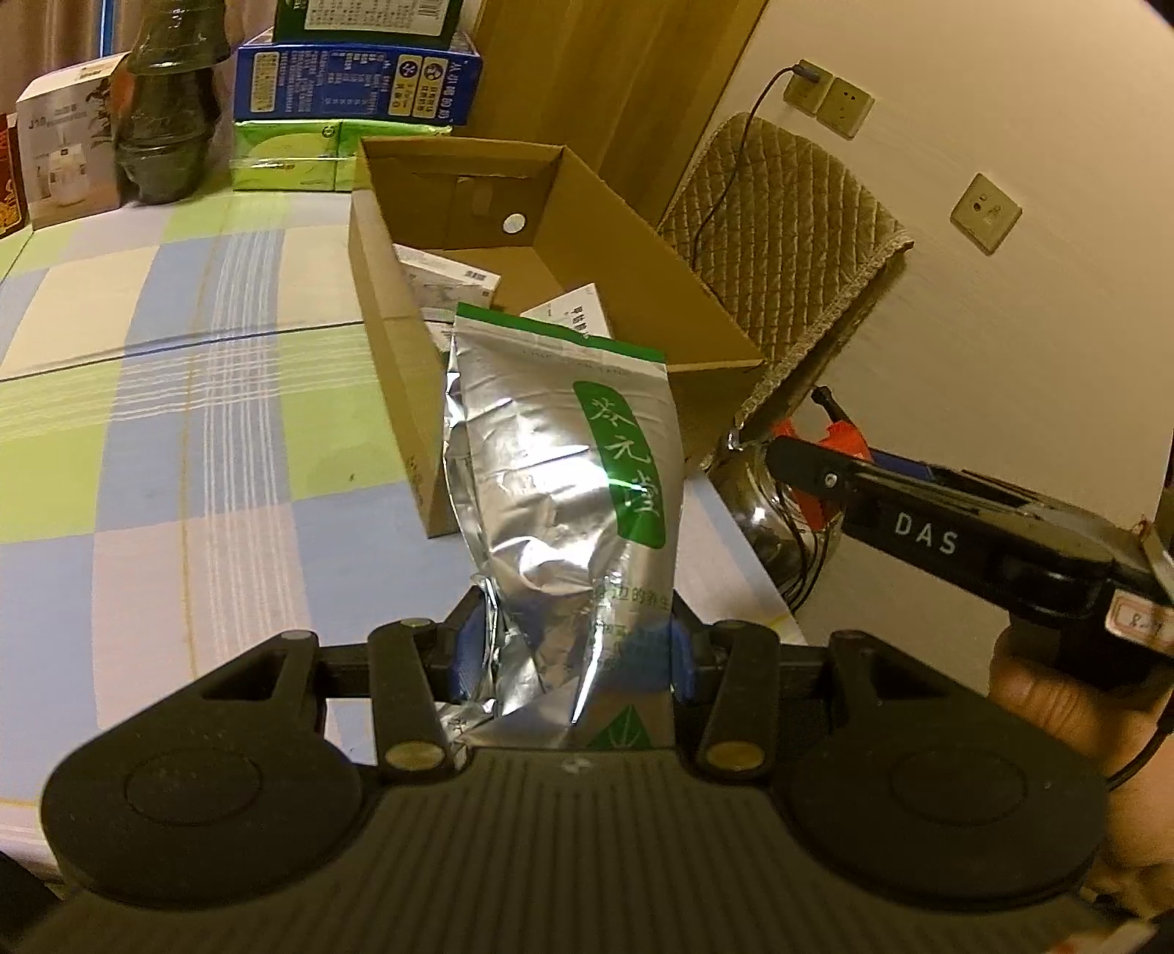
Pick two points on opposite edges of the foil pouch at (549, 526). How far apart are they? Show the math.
Actual size ~ 5.6 cm
Edges: (460, 525), (677, 529)
Apparent size = sqrt((677 - 460)**2 + (529 - 525)**2) = 217 px
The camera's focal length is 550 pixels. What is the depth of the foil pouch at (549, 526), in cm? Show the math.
Depth = focal length * actual size / apparent size = 550 * 5.6 / 217 = 14.2 cm
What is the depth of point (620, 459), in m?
0.14
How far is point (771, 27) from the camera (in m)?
0.71
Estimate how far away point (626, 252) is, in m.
0.44
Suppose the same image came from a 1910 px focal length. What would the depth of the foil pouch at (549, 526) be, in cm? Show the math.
Depth = focal length * actual size / apparent size = 1910 * 5.6 / 217 = 49.3 cm
